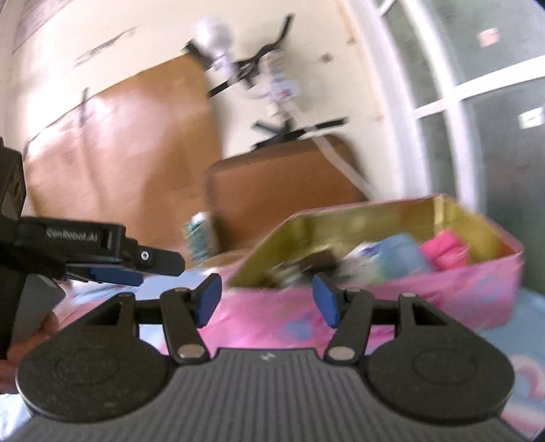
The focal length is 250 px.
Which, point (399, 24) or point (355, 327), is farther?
point (399, 24)

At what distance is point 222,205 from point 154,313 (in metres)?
0.507

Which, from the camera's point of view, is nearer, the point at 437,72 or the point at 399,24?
the point at 437,72

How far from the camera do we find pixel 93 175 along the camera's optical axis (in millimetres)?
597

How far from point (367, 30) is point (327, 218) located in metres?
0.499

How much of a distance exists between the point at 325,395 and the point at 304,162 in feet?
1.783

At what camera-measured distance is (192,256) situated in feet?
1.795

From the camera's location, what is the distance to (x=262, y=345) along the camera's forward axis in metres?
0.225

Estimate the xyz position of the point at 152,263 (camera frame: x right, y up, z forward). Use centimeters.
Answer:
(-7.3, -2.9, 14.3)

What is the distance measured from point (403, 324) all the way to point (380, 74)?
625 mm

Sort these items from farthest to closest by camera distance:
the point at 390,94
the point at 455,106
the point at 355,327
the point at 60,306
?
the point at 390,94 → the point at 60,306 → the point at 455,106 → the point at 355,327

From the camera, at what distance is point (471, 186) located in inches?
11.98

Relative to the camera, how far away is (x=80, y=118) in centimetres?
56.6

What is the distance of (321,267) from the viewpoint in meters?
0.220

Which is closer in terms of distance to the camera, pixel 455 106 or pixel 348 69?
pixel 455 106

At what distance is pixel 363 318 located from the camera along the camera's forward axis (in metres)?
0.069

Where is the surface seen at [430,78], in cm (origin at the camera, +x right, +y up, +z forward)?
(32.0, 27.5, 36.9)

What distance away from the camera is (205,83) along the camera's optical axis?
0.535 m

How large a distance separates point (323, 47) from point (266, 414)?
696 millimetres

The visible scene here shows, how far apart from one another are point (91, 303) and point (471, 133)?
0.787m

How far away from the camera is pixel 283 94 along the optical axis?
0.495m

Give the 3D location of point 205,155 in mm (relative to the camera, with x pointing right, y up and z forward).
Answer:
(-149, 144, 570)

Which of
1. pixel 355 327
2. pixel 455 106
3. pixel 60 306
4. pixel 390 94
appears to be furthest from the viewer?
pixel 390 94
